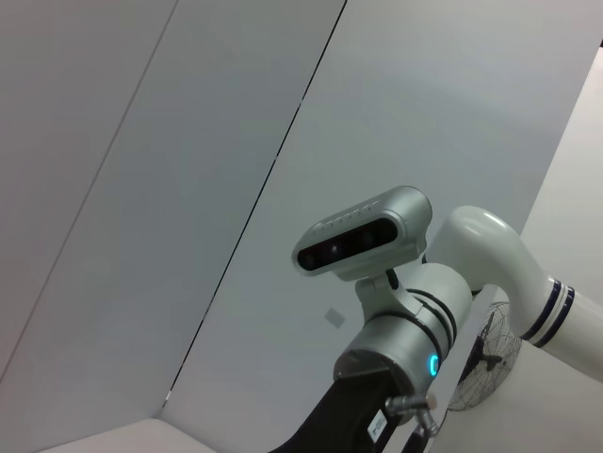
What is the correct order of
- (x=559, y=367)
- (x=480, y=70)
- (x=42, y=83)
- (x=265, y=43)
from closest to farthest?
1. (x=42, y=83)
2. (x=265, y=43)
3. (x=480, y=70)
4. (x=559, y=367)

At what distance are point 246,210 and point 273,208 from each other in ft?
0.15

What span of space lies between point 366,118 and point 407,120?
2.51 inches

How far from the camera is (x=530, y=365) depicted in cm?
267.6

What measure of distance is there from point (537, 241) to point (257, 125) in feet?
6.27

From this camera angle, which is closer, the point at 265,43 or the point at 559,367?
the point at 265,43

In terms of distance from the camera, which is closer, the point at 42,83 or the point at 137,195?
the point at 42,83

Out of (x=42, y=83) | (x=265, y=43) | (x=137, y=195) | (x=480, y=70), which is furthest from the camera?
(x=480, y=70)

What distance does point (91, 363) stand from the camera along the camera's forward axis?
2.268 ft

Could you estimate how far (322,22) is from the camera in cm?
91.8

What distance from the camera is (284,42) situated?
0.82 metres

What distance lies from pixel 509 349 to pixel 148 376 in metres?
2.24

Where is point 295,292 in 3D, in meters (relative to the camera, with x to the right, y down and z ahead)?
(0.000, 0.099, 0.904)

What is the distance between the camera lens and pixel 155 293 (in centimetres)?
76.7

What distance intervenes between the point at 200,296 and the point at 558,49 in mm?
650

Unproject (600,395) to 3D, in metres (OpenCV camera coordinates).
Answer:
(1.359, 0.742, 2.579)

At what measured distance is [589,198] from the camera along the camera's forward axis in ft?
7.85

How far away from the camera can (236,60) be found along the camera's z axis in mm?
729

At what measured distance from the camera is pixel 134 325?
0.75 metres

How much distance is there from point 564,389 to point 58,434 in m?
2.49

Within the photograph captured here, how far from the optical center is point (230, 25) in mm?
686

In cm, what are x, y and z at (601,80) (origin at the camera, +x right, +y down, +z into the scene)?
(128.8, -62.5, 243.8)

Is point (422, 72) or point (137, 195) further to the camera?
point (422, 72)
